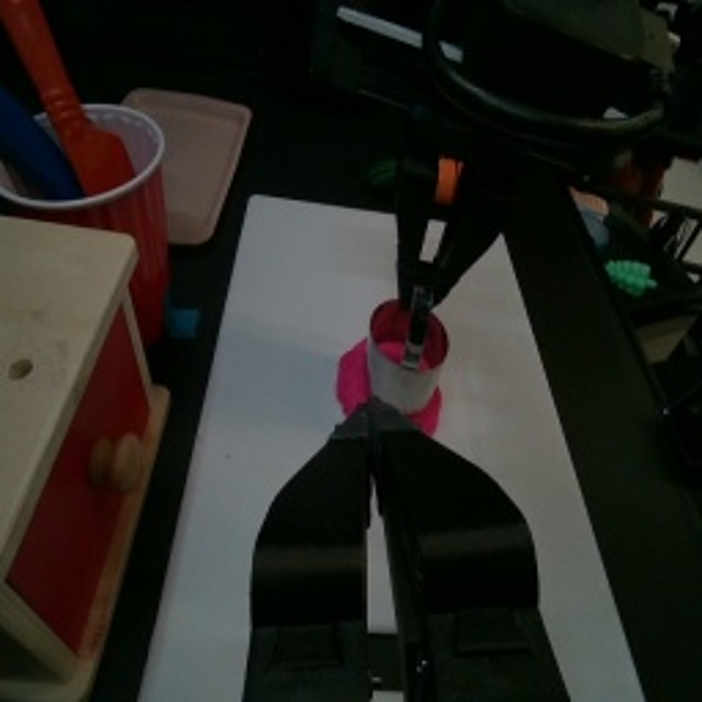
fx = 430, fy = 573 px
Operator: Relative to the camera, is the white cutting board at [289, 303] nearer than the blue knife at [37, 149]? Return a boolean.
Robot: false
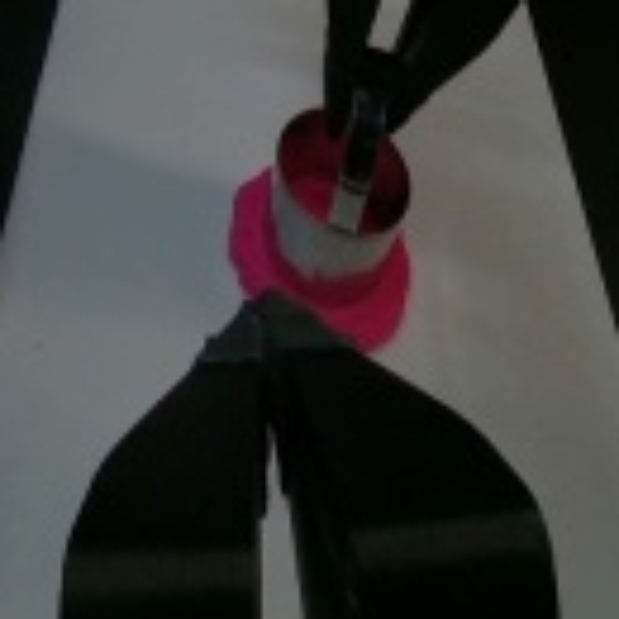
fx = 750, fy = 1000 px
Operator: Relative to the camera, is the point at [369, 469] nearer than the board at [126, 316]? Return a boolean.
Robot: true
